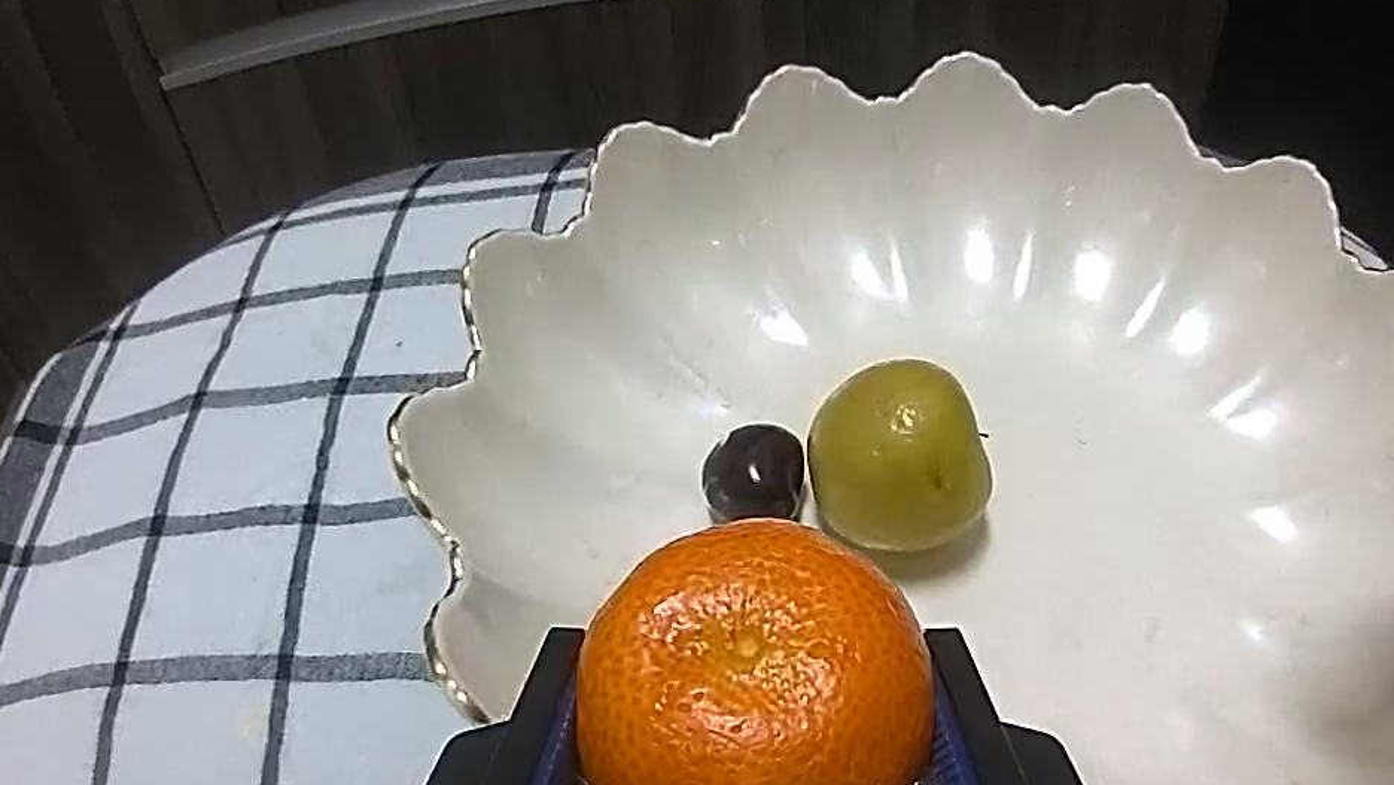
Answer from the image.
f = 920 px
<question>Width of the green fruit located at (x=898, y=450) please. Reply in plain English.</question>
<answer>About 4.2 centimeters, judging by the image.</answer>
